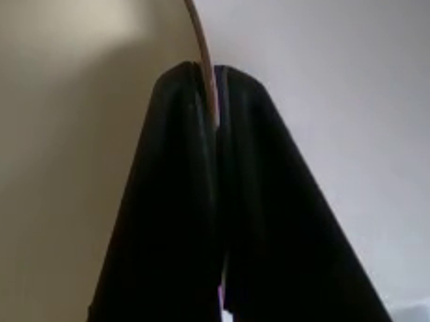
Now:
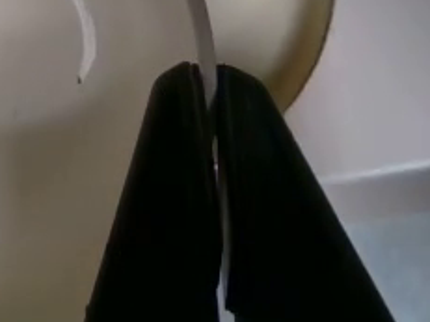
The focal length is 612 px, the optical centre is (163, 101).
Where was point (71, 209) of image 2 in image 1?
out of view
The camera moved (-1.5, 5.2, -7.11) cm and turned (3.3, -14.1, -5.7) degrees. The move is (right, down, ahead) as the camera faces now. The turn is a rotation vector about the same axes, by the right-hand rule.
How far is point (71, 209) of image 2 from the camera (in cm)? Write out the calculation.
Match in image 1: out of view, so can't triangulate
Depth ≈ 18.4 cm
